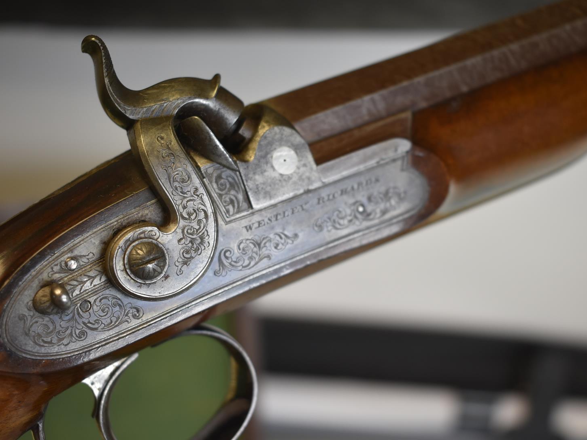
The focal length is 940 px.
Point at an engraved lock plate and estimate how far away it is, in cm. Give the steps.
Pixel: (235, 257)
Edge pixels: (2, 336), (424, 179)
Size in pixels = sqrt((424 - 2)**2 + (336 - 179)**2) = 450 px
Real size ~ 12.3 cm
Depth = focal length * real size / size in pixels = 940 * 12.3 / 450 = 25.7 cm
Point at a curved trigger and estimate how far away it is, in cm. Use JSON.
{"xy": [103, 407], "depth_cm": 26.8}
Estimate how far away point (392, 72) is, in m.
0.28
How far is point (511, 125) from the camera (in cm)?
29.4
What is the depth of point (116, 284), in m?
0.24
